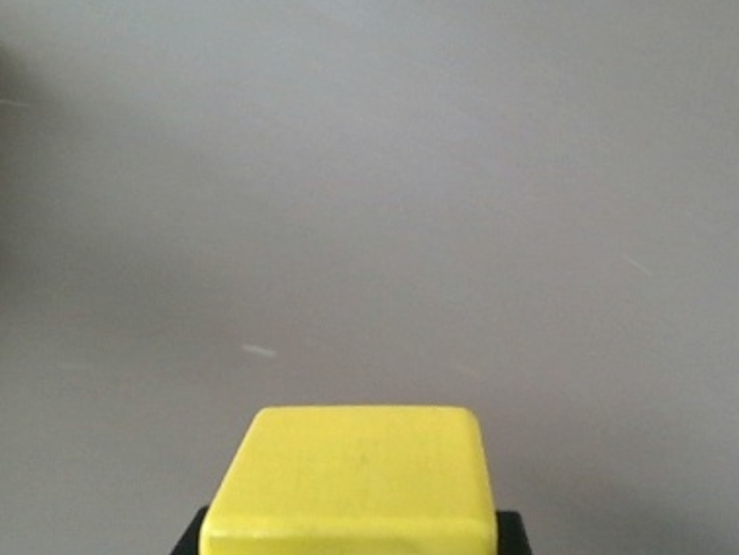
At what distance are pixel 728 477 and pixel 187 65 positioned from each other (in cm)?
33.9

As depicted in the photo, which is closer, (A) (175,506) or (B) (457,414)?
(B) (457,414)

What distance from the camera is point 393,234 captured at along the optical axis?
1.246ft

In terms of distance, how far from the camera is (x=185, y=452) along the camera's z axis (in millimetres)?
408

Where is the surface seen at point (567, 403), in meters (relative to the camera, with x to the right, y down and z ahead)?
(0.097, 0.061, 0.367)

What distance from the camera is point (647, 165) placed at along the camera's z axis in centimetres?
35.3

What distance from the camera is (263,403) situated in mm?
398

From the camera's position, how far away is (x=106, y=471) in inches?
16.44

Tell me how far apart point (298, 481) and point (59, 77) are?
337mm

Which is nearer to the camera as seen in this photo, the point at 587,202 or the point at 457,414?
the point at 457,414

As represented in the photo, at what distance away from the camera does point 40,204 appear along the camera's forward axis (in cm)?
41.7

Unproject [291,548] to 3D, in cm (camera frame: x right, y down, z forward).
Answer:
(-1.3, 4.7, 13.2)

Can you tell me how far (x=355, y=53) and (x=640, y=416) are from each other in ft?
0.743

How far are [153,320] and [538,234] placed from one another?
0.205 m

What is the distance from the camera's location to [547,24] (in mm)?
359

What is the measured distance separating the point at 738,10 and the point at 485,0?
11.8 cm

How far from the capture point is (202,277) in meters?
0.401

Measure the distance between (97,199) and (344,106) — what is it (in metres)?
0.142

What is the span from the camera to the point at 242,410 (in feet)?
1.314

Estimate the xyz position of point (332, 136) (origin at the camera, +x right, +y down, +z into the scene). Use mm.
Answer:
(-18, -71, 383)

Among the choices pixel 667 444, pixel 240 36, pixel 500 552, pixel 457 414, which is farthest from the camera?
pixel 240 36

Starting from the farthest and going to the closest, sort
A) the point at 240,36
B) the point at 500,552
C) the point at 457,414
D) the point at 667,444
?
the point at 240,36
the point at 667,444
the point at 457,414
the point at 500,552

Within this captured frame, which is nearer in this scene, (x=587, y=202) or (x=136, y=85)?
(x=587, y=202)
